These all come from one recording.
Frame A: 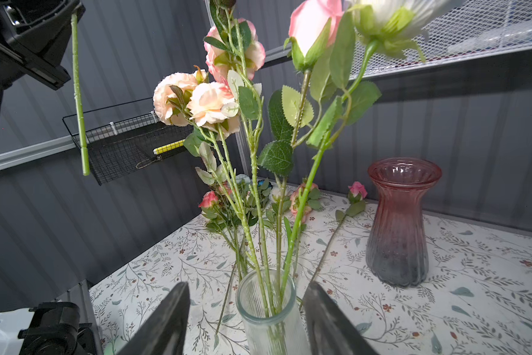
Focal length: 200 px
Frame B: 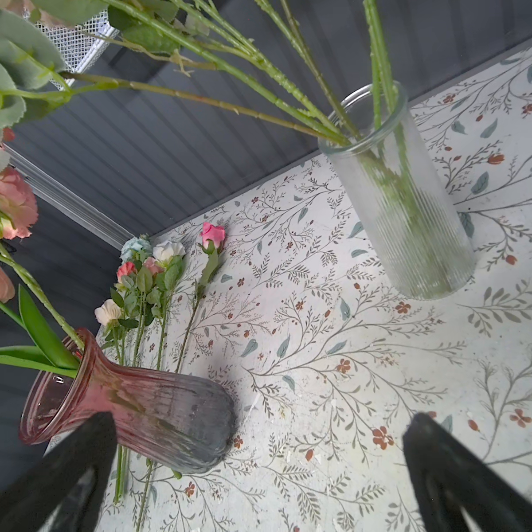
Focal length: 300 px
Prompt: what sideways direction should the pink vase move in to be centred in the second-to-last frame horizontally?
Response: left

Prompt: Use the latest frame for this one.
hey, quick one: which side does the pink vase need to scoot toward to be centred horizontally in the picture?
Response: right

